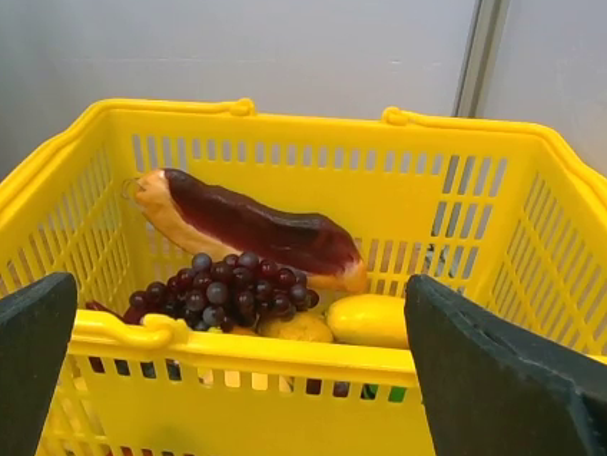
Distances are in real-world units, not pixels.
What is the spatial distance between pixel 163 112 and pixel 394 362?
358mm

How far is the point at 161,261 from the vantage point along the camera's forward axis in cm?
60.7

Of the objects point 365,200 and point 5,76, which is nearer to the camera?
point 365,200

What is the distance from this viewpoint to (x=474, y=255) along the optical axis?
60.0 centimetres

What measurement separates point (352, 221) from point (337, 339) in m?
0.121

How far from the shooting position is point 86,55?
671 mm

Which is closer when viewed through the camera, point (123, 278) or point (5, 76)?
point (123, 278)

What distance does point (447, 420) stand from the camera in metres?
0.121

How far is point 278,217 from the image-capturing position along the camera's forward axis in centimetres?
56.7

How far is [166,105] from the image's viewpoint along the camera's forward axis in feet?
1.754

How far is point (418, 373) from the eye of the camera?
0.142 m

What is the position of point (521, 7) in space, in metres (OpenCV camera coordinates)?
(0.239, -0.242, 0.622)

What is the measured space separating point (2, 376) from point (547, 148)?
49.9 centimetres

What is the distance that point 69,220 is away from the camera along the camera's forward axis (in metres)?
0.459

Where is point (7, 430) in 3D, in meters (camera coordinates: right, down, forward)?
(-0.059, 0.041, 0.108)

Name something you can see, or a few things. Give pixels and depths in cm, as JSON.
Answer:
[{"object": "lemon", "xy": [370, 320], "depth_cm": 56.7}, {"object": "yellow basket", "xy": [281, 349], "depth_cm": 28.4}]

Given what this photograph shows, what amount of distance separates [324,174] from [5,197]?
0.296 m

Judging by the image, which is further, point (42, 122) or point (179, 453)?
point (42, 122)
